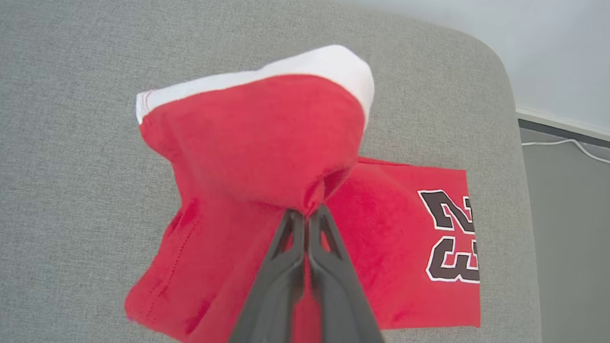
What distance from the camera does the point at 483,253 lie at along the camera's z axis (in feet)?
1.02

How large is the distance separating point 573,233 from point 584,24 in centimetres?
50.2

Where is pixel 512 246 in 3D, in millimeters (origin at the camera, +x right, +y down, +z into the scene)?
(226, 82, 323)

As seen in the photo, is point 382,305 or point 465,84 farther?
point 465,84

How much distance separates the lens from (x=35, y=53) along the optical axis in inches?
10.82

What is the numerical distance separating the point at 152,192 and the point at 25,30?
0.643ft

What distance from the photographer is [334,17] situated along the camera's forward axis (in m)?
0.36

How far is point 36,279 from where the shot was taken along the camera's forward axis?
0.23m

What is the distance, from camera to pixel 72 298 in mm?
232

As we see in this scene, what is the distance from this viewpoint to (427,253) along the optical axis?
26.2 centimetres

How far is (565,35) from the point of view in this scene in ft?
1.66

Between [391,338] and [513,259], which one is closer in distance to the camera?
[391,338]

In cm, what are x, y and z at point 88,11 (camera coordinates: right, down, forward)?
(-20.8, -15.4, 30.0)

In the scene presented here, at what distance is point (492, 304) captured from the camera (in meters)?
0.30

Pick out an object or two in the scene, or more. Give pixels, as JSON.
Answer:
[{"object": "garment", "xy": [256, 143]}]

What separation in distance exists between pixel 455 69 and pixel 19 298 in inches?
19.16

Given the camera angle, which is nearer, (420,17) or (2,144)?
(2,144)

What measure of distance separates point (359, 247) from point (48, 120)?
279 mm
